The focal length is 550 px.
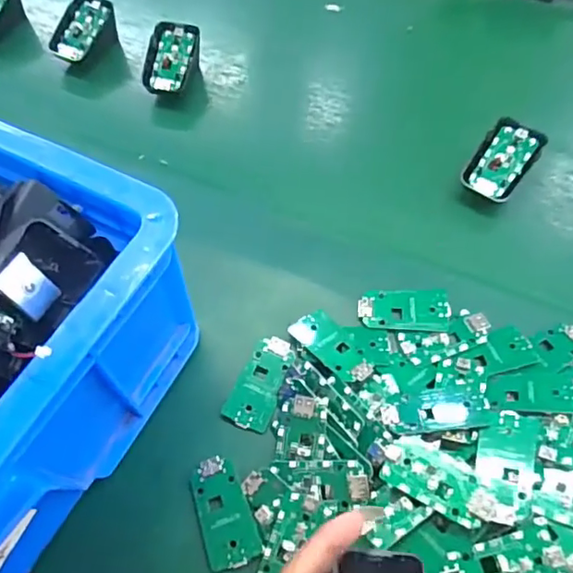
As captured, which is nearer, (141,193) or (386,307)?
(141,193)

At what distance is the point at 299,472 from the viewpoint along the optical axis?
0.34m

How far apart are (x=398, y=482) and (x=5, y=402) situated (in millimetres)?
215

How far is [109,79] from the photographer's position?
0.56m

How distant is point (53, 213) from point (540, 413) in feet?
1.01

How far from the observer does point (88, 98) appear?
561 mm

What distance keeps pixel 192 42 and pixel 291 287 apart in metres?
0.26

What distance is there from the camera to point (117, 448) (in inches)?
13.70

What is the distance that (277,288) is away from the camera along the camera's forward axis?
42.9cm

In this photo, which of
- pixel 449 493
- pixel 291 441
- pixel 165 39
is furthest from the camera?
pixel 165 39

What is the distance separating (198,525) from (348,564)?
0.435 ft

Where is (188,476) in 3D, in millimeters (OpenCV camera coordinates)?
(-63, 121, 353)

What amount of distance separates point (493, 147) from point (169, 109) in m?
0.30

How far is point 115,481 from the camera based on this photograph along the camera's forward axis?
0.35 meters

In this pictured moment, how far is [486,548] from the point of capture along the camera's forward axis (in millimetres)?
304

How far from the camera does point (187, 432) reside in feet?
1.19

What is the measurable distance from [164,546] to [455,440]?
187 millimetres

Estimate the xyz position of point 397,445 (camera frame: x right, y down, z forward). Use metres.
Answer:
(0.067, 0.096, 0.334)

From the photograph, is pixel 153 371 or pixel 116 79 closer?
pixel 153 371

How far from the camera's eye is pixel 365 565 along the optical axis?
0.24 m

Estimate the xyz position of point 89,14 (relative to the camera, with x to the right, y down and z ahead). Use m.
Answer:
(-0.192, -0.265, 0.539)

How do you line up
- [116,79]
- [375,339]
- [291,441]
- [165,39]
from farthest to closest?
[116,79] > [165,39] > [375,339] > [291,441]

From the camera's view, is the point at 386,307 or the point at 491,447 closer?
the point at 491,447
